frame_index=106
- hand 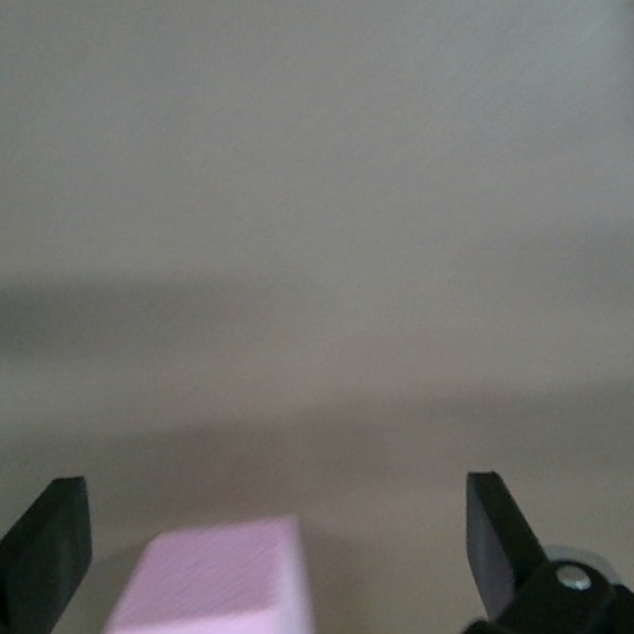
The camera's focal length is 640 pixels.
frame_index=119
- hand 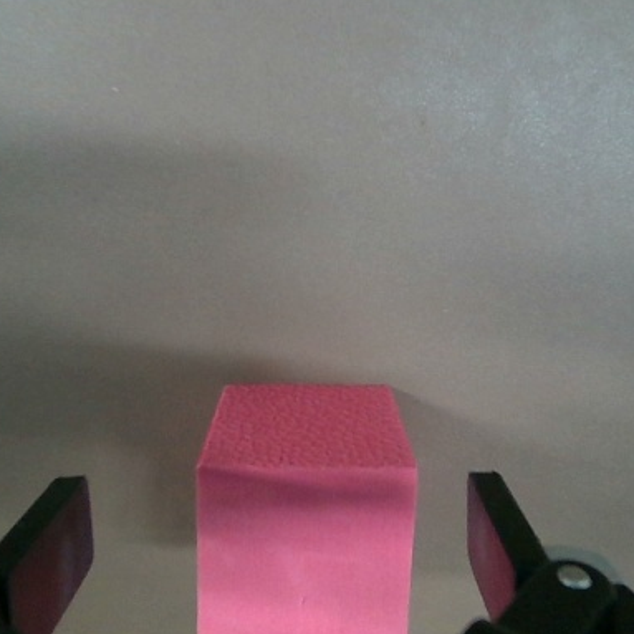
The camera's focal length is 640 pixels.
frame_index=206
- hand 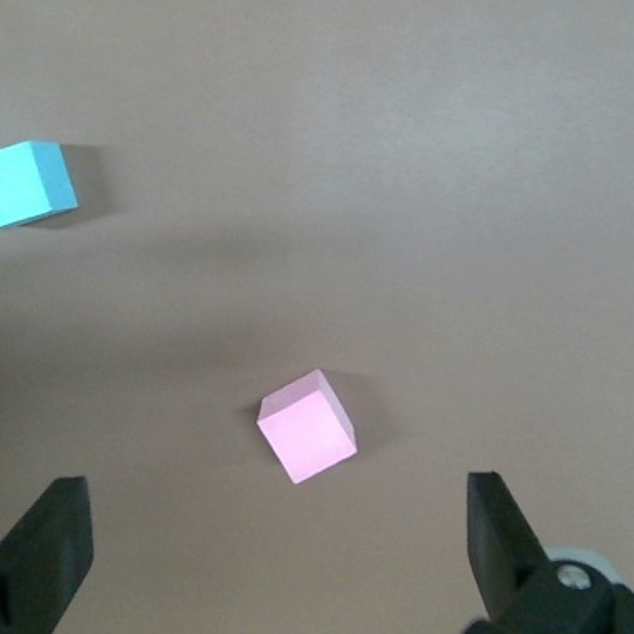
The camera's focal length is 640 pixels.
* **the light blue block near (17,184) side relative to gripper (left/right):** left
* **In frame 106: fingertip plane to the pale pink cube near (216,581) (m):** 0.04
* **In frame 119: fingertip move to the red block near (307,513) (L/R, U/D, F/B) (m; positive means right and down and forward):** (0.01, 0.01, 0.00)
